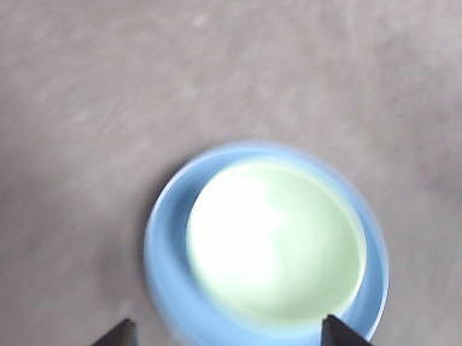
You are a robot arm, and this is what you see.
The photo places the green bowl seen at (276, 244) at a depth of 46.3 cm.
The true width of the green bowl seen at (276, 244) is 13.8 cm.
